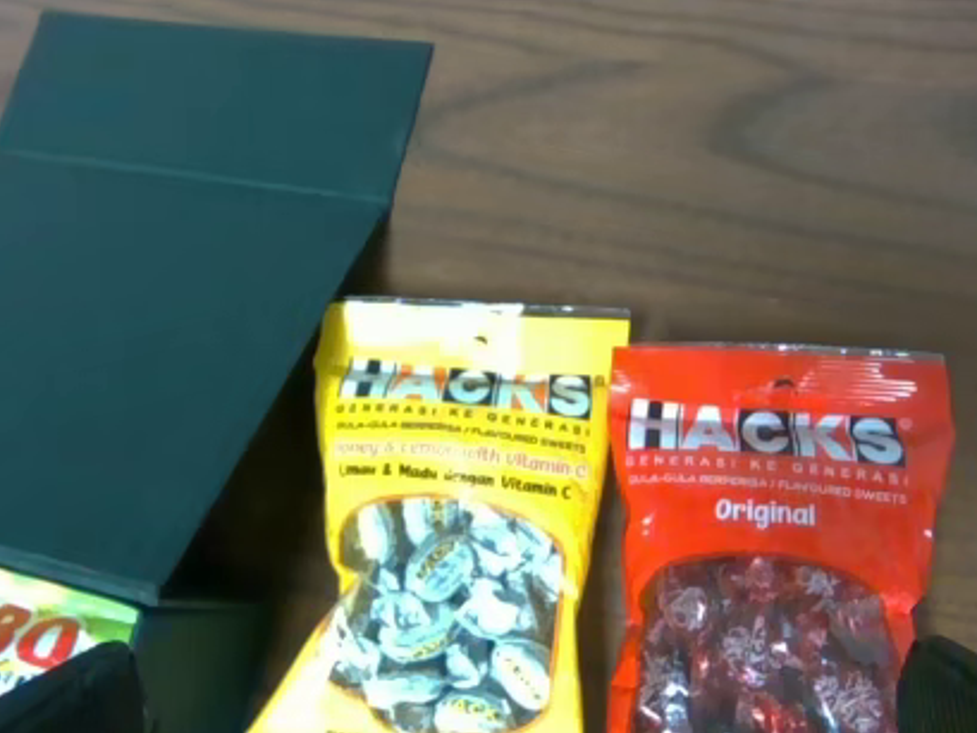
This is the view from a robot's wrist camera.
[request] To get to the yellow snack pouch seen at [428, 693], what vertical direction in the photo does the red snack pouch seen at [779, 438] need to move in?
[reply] Down.
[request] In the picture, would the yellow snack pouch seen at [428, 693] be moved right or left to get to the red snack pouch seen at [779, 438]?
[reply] Right.
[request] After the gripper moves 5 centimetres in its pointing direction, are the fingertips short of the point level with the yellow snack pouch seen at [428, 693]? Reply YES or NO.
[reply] YES.
